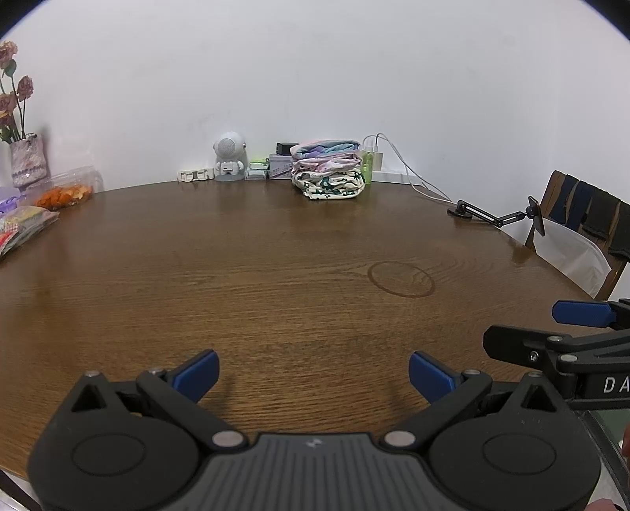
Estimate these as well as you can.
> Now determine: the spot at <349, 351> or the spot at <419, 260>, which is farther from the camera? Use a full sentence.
Comparing the spot at <419, 260> and the spot at <349, 351>, the more distant object is the spot at <419, 260>.
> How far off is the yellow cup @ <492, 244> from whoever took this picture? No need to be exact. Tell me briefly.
This photo doesn't show any yellow cup.
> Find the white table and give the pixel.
This image doesn't seem to have a white table in it.
